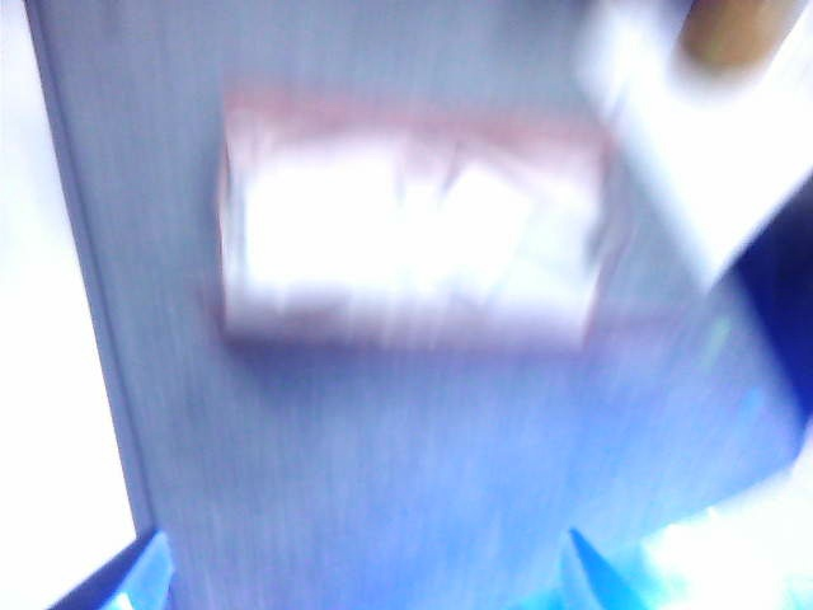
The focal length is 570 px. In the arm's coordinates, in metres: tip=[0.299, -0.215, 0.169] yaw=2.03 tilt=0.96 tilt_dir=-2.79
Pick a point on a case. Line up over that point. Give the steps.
Case: pixel (407, 230)
Going straight down, the gripper lands at: (334, 559)
Offset right in the image: about 0.020 m
Offset up in the image: about 0.132 m
Image right, in the arm's axes = (cos(yaw), sin(yaw)) = (cos(2.03), sin(2.03)) = (-0.443, 0.896)
Image up, in the arm's axes = (-sin(yaw), cos(yaw)) = (-0.896, -0.443)
Move = offset right * image right + offset up * image up = 0.020 * (-0.443, 0.896) + 0.132 * (-0.896, -0.443) = (-0.127, -0.041) m
New position = tip + move = (0.299, -0.215) + (-0.127, -0.041) = (0.172, -0.256) m
Distance to move = sqrt((-0.127)^2 + (-0.041)^2) = 0.133 m
Lined up to begin with (within 0.02 m)? 0.133 >= 0.02, so no
